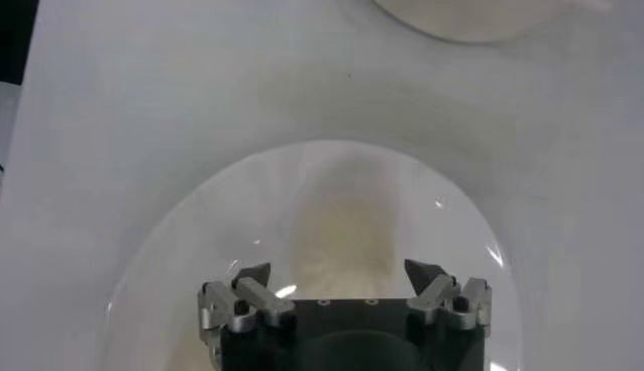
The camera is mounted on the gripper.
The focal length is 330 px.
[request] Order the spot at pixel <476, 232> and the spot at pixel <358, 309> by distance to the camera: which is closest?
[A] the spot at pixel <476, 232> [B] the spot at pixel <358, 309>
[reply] [B]
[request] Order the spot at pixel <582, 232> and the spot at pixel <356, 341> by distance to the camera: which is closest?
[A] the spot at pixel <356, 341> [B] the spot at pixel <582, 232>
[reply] [A]
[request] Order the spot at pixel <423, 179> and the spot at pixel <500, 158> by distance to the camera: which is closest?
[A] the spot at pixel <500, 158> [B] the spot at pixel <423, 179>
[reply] [B]
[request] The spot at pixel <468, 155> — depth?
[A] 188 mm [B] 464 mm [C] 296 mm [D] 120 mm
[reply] [C]
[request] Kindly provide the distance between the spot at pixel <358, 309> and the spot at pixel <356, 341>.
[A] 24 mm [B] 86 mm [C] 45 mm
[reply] [A]
